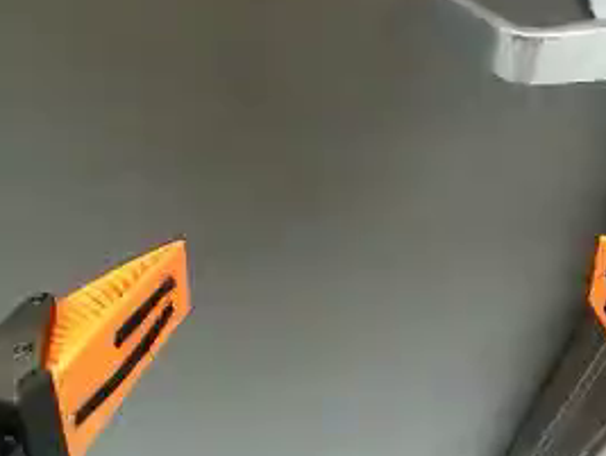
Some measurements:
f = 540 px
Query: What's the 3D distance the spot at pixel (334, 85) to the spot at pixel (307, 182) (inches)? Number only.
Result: 2.9
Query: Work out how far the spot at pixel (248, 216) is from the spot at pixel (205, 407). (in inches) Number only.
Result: 11.2
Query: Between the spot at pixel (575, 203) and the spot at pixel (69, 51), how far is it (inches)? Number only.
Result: 12.7
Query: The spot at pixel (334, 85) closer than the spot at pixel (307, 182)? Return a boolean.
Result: true
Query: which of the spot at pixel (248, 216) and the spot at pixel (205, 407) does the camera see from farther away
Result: spot at pixel (205, 407)
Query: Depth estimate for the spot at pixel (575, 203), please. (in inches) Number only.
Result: 14.3
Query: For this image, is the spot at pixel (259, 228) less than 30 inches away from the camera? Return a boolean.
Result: true
